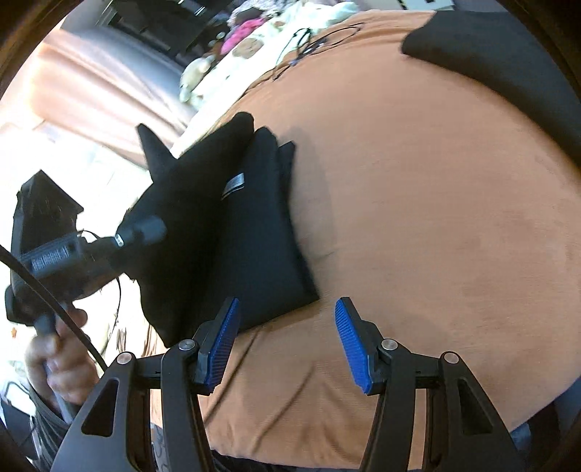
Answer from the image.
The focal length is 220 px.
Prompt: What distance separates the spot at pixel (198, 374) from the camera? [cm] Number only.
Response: 6.5

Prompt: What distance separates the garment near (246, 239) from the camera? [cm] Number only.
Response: 24.0

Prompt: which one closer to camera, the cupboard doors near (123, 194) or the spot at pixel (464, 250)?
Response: Not in the image.

